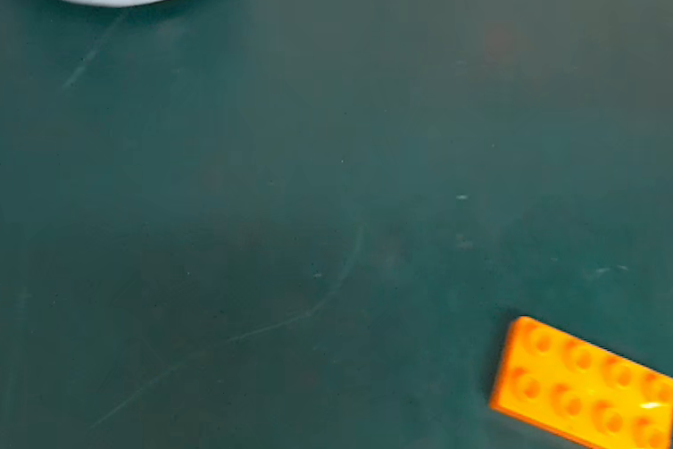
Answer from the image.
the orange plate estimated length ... 66 millimeters
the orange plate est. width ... 32 millimeters
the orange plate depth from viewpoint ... 209 millimeters
